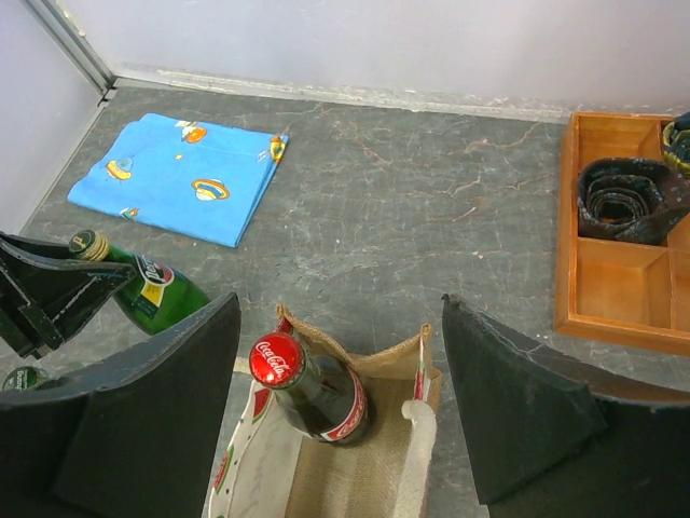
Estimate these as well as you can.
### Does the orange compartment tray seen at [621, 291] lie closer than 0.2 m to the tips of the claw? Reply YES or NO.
NO

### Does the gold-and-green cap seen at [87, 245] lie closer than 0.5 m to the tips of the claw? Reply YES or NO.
YES

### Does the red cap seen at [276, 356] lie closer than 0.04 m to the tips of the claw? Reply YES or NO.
NO

